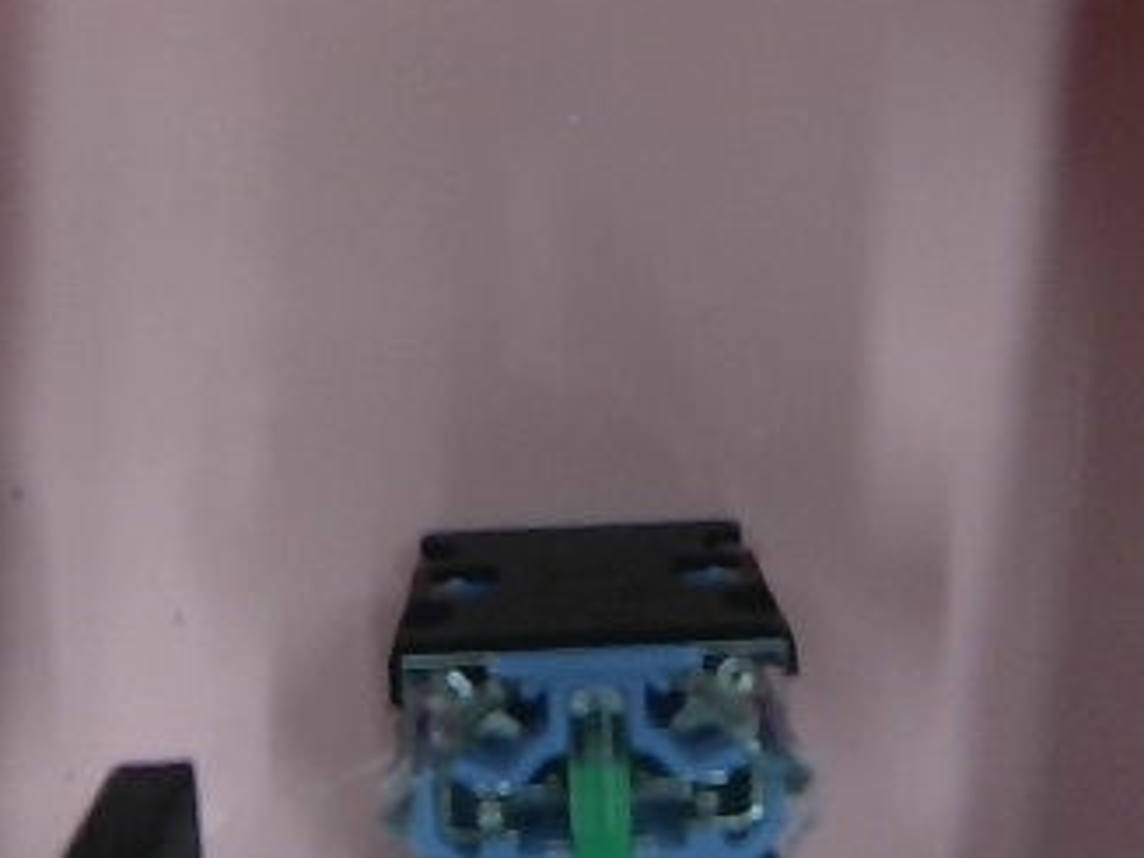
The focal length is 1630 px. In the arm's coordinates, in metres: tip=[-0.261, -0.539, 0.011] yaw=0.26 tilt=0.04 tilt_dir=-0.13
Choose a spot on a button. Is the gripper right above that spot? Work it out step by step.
Button: pixel (592, 796)
Where the gripper would land: (684, 790)
Offset right in the image ≈ -0.010 m
Offset up in the image ≈ 0.011 m
Image right, in the arm's axes = (cos(yaw), sin(yaw)) = (cos(0.26), sin(0.26)) = (0.966, 0.257)
Image up, in the arm's axes = (-sin(yaw), cos(yaw)) = (-0.257, 0.966)
Move = offset right × image right + offset up × image up = -0.010 × (0.966, 0.257) + 0.011 × (-0.257, 0.966) = (-0.012, 0.008) m
New position = tip + move = (-0.261, -0.539) + (-0.012, 0.008) = (-0.273, -0.531) m
Length of the move = √((-0.012)² + 0.008²) = 0.014 m
Lined up (within 0.02 m)? 0.014 < 0.02, so yes
